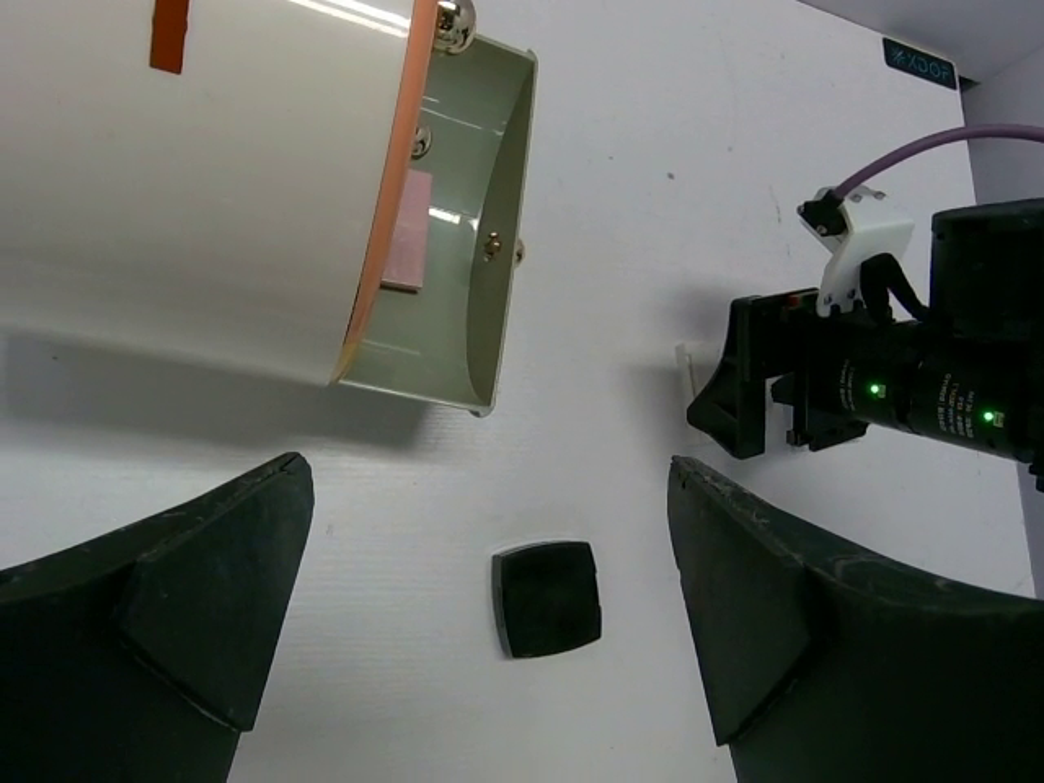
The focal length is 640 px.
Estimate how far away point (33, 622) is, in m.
0.063
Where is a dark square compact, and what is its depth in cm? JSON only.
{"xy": [547, 599], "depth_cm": 39.9}
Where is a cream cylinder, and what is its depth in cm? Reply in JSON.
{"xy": [212, 180], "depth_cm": 16.9}
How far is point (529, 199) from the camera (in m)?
0.464
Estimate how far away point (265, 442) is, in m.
0.371
